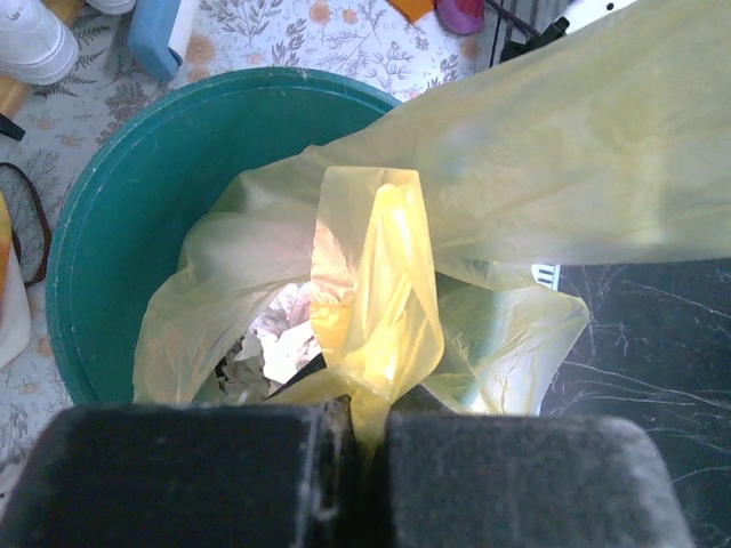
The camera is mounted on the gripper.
Depth estimate for pixel (386, 50), please.
[A] 27.5 cm [B] 6.4 cm [C] 57.3 cm [D] 13.2 cm
=> [C] 57.3 cm
Depth estimate for pixel (53, 62), please.
[A] 68.8 cm [B] 45.4 cm [C] 104.2 cm
=> [B] 45.4 cm
Depth estimate for pixel (105, 338), please.
[A] 25.2 cm [B] 53.5 cm
=> [A] 25.2 cm
Depth estimate for pixel (286, 426), please.
[A] 3.5 cm [B] 4.9 cm
=> [A] 3.5 cm
Depth estimate for pixel (96, 126), please.
[A] 51.3 cm [B] 94.2 cm
=> [A] 51.3 cm
Depth estimate for pixel (207, 428), please.
[A] 1.6 cm [B] 3.4 cm [C] 0.7 cm
=> [B] 3.4 cm
